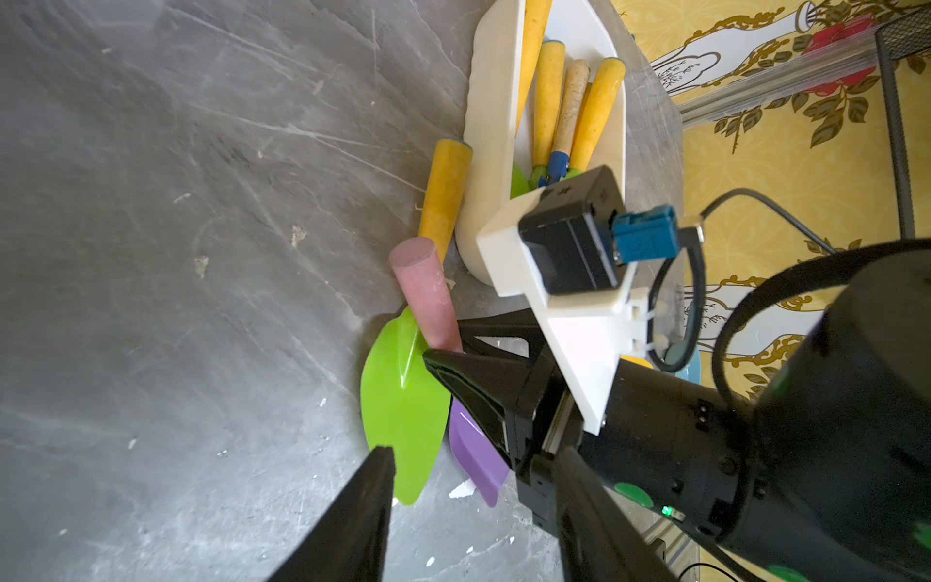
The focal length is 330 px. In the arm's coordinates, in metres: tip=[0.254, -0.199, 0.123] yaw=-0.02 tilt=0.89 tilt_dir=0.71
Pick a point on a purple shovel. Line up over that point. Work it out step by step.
Purple shovel: pixel (415, 261)
Going straight down, the gripper lands at: (324, 393)
Gap right in the image ≈ 0.033 m
Gap up in the image ≈ 0.069 m
Image right, in the arm's axes = (cos(yaw), sin(yaw)) = (cos(-0.02), sin(-0.02)) = (1.000, -0.020)
Image up, in the arm's axes = (-sin(yaw), cos(yaw)) = (0.020, 1.000)
Move = gap right × image right + gap up × image up = 0.033 × (1.000, -0.020) + 0.069 × (0.020, 1.000) = (0.034, 0.068) m
Target = tip + move = (0.254, -0.199) + (0.034, 0.068) = (0.288, -0.131) m
Length of the move = √(0.034² + 0.068²) = 0.076 m
Lined up already (within 0.02 m)? 0.076 ≥ 0.02, so no
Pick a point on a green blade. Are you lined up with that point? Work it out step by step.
Green blade: pixel (402, 398)
Going straight down, the gripper lands at: (324, 393)
Gap right in the image ≈ 0.049 m
Gap up in the image ≈ -0.010 m
Image right, in the arm's axes = (cos(yaw), sin(yaw)) = (cos(-0.02), sin(-0.02)) = (1.000, -0.020)
Image up, in the arm's axes = (-sin(yaw), cos(yaw)) = (0.020, 1.000)
Move = gap right × image right + gap up × image up = 0.049 × (1.000, -0.020) + (-0.010) × (0.020, 1.000) = (0.049, -0.011) m
Target = tip + move = (0.254, -0.199) + (0.049, -0.011) = (0.303, -0.210) m
Length of the move = √(0.049² + (-0.011)²) = 0.050 m
Lined up (within 0.02 m)? 0.050 ≥ 0.02, so no
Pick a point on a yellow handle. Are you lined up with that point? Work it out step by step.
Yellow handle: pixel (454, 152)
Going straight down, the gripper lands at: (324, 393)
Gap right in the image ≈ 0.068 m
Gap up in the image ≈ 0.140 m
Image right, in the arm's axes = (cos(yaw), sin(yaw)) = (cos(-0.02), sin(-0.02)) = (1.000, -0.020)
Image up, in the arm's axes = (-sin(yaw), cos(yaw)) = (0.020, 1.000)
Move = gap right × image right + gap up × image up = 0.068 × (1.000, -0.020) + 0.140 × (0.020, 1.000) = (0.071, 0.139) m
Target = tip + move = (0.254, -0.199) + (0.071, 0.139) = (0.325, -0.060) m
Length of the move = √(0.071² + 0.139²) = 0.156 m
Lined up (within 0.02 m)? 0.156 ≥ 0.02, so no
